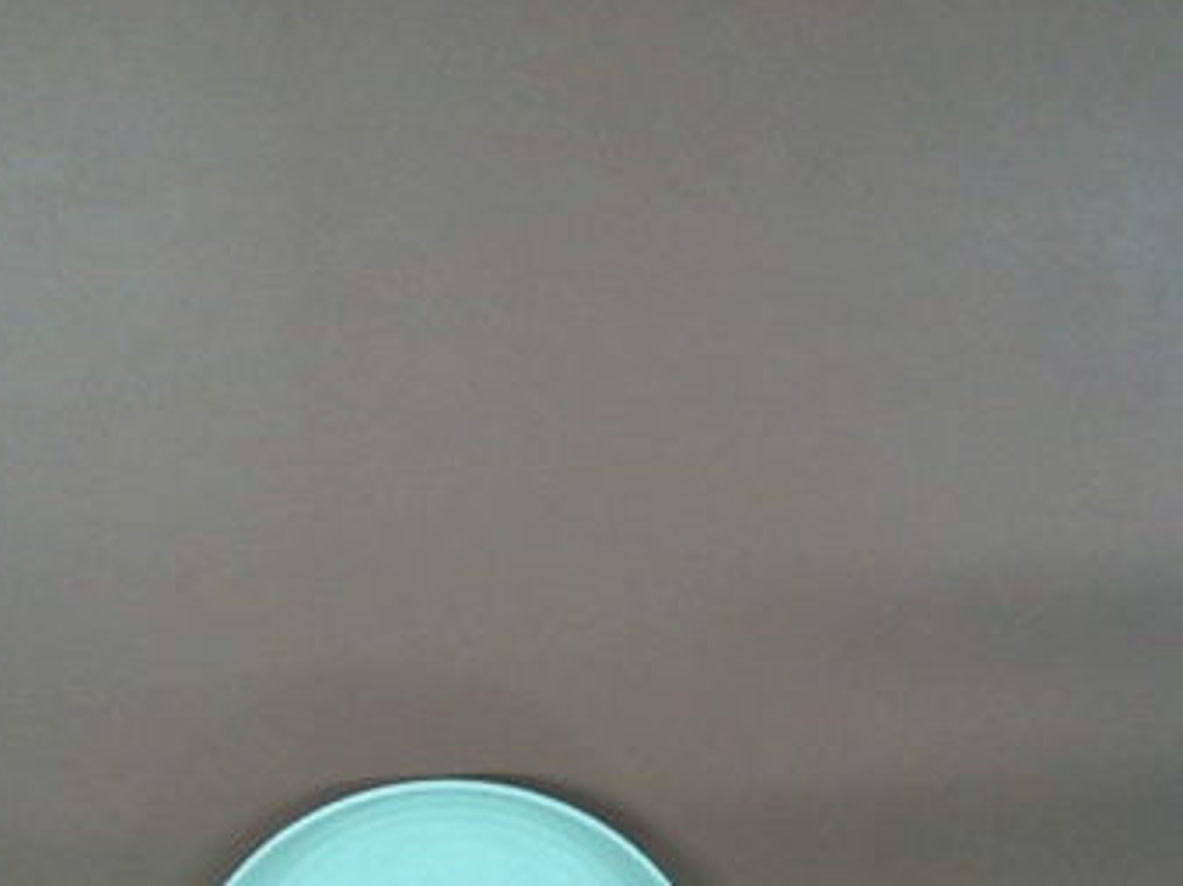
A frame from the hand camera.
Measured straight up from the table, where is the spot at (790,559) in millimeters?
About 0 millimeters.
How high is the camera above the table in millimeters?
About 474 millimeters.
